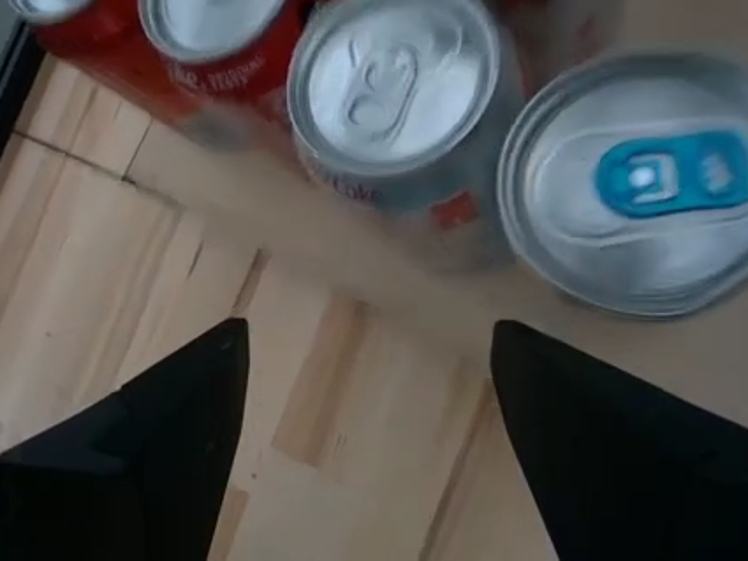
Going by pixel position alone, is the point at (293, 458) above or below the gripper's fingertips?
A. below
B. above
A.
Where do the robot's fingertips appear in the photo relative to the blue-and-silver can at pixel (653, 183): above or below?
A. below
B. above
A.
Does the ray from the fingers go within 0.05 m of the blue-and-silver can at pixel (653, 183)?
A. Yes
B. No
B.
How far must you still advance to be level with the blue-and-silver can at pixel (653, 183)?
0.011 m
